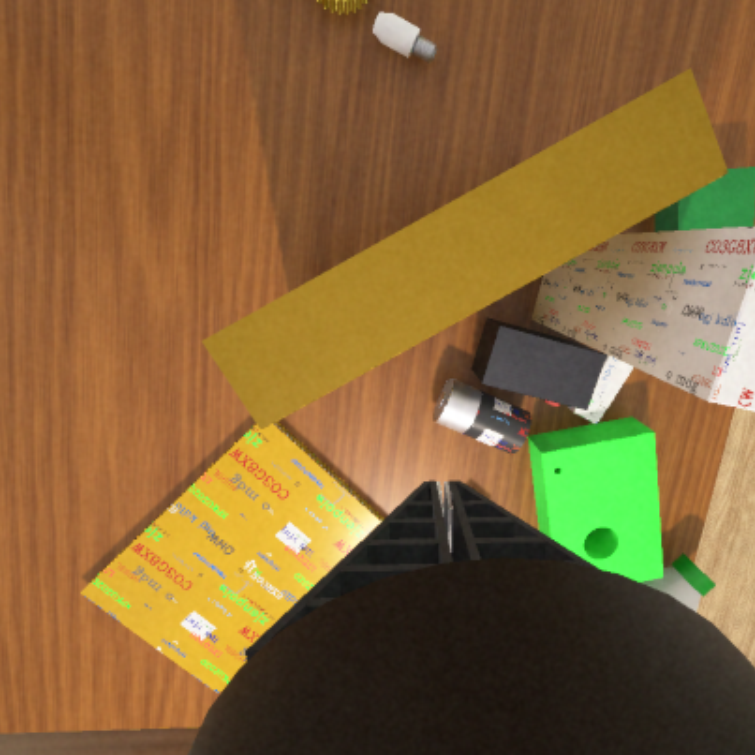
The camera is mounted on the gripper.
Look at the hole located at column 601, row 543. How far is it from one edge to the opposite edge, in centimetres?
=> Roughly 2.6 centimetres.
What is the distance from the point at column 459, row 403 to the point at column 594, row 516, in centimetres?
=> Roughly 13.0 centimetres.
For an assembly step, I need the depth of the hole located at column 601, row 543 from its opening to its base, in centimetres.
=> Roughly 3.1 centimetres.
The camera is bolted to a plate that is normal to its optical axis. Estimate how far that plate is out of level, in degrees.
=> Roughly 14 degrees.
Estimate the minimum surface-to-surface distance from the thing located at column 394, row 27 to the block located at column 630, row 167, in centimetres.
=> Roughly 8.0 centimetres.
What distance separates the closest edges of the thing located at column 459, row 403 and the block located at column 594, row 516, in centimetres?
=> Roughly 1.4 centimetres.
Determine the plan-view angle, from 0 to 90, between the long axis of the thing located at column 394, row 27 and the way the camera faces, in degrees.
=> Roughly 66 degrees.
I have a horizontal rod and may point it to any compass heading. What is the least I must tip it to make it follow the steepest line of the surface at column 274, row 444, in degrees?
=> Roughly 1 degree.
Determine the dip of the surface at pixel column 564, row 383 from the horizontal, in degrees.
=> Roughly 0 degrees.
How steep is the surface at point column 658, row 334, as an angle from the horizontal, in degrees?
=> Roughly 90 degrees.
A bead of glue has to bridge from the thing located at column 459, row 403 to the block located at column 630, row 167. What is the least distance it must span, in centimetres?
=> Roughly 6.5 centimetres.
